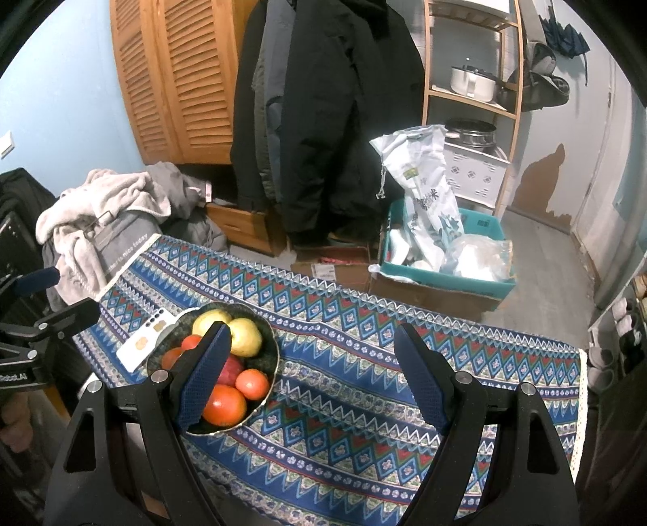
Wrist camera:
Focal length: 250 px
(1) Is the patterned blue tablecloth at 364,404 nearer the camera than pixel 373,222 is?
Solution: yes
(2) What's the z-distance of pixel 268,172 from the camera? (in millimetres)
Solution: 651 millimetres
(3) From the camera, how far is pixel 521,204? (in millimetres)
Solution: 1193 millimetres
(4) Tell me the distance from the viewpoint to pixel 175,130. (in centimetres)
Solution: 78.0 centimetres
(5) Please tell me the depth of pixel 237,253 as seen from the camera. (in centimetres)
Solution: 110.6 centimetres
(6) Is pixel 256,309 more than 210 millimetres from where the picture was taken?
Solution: yes
